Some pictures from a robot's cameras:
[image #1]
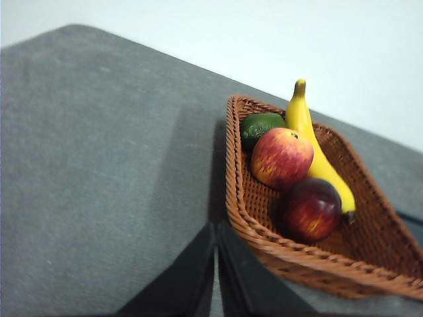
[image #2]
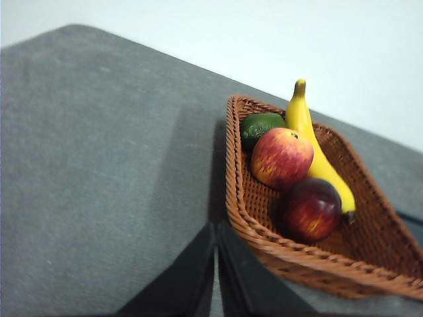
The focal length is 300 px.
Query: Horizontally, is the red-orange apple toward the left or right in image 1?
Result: right
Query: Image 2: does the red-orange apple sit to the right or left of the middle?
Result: right
